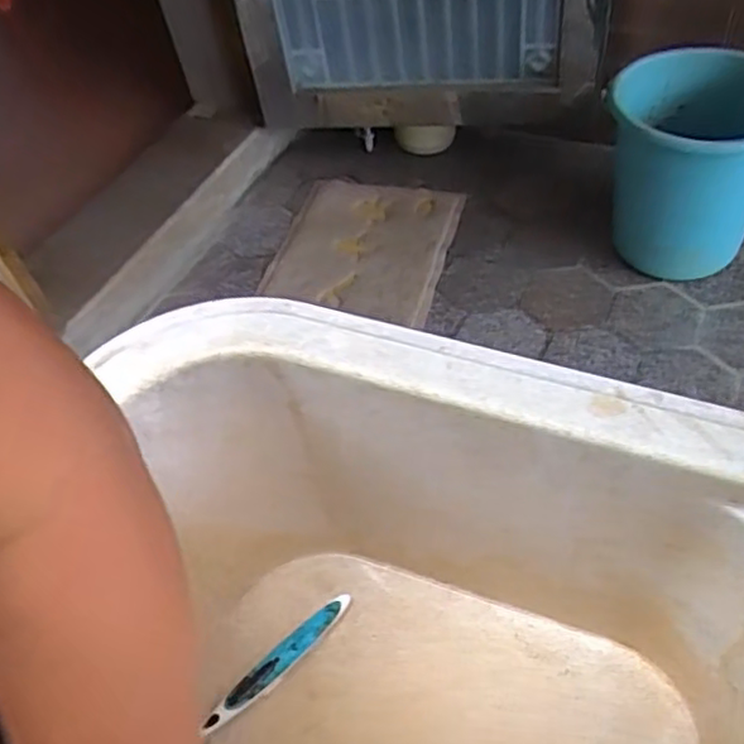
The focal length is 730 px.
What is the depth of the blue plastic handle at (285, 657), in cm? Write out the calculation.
Endpoints: (202, 733), (350, 595)
Actual size ≈ 13.9 cm
Size in pixels = √((350 - 202)² + (733 - 595)²) = 202 px
Depth = focal length × actual size / size in pixels = 730 × 13.9 / 202 = 50.2 cm
